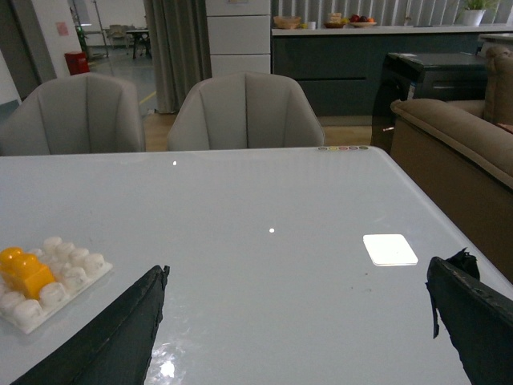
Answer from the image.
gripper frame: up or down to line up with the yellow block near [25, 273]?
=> down
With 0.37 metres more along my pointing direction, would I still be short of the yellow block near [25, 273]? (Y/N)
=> N
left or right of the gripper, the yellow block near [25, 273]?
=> left
